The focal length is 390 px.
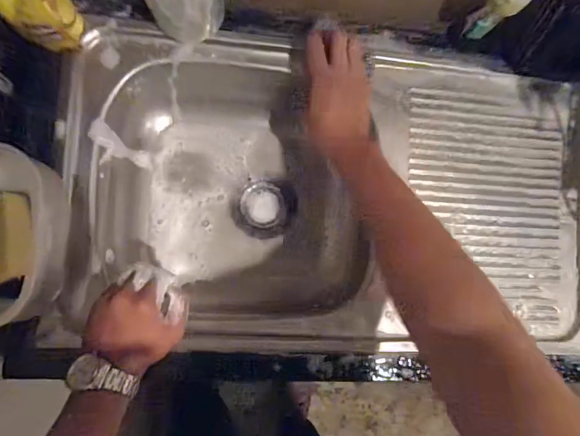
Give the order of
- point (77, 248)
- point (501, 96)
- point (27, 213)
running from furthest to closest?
point (501, 96) → point (77, 248) → point (27, 213)

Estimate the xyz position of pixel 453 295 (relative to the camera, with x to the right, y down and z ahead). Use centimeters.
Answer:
(16.0, 7.5, 36.5)

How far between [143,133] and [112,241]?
0.168m

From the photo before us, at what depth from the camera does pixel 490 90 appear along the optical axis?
57.5 cm

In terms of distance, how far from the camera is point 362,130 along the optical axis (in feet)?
1.780

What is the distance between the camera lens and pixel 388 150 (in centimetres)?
55.1

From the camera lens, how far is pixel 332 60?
1.654 ft

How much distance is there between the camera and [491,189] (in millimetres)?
569

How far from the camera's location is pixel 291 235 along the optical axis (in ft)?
2.046

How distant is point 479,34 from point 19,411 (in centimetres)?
83.7

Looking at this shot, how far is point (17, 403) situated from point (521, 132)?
2.648 ft

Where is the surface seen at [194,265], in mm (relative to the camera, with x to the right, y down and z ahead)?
(-145, 74, 601)

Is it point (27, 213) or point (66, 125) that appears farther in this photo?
point (66, 125)

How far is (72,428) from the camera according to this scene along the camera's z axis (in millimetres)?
389

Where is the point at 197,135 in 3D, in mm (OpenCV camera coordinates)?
(-144, -128, 636)

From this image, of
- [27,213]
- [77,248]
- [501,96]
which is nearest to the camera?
[27,213]

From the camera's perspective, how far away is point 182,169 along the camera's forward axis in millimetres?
619

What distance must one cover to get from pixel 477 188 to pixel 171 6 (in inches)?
18.23

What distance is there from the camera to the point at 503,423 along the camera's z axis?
0.999ft

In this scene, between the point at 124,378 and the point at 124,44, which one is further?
the point at 124,44

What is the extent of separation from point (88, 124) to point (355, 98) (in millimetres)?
344

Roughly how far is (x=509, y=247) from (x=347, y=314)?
0.855 ft

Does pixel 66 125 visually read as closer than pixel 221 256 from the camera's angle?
Yes
